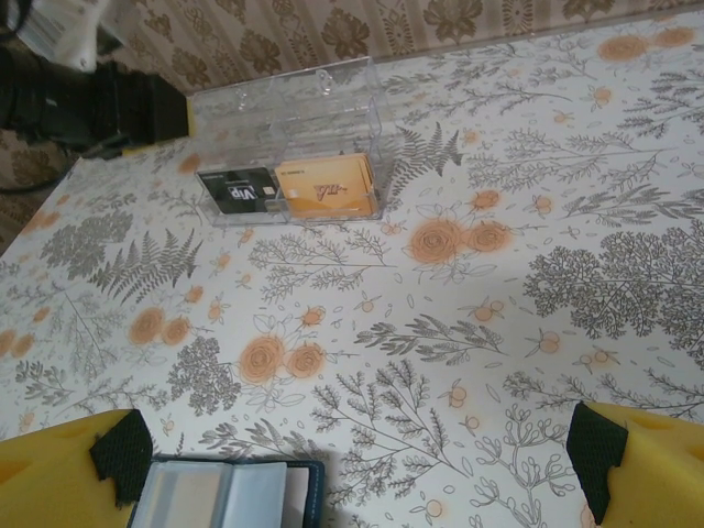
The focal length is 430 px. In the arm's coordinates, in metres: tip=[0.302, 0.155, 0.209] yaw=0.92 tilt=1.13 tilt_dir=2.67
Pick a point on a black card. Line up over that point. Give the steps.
Black card: pixel (240, 191)
Where the gripper would land: (482, 525)
Error right in the image ≈ -0.178 m
Error up in the image ≈ 0.295 m
Image right, in the arm's axes = (cos(yaw), sin(yaw)) = (cos(0.92), sin(0.92)) = (0.606, 0.796)
Image up, in the arm's axes = (-sin(yaw), cos(yaw)) = (-0.796, 0.606)
Move = error right × image right + error up × image up = -0.178 × (0.606, 0.796) + 0.295 × (-0.796, 0.606) = (-0.343, 0.037) m
Goal = tip + move = (0.302, 0.155) + (-0.343, 0.037) = (-0.041, 0.192) m
Length of the move = √((-0.343)² + 0.037²) = 0.345 m
Lined up to begin with (within 0.02 m)? 0.345 ≥ 0.02, so no
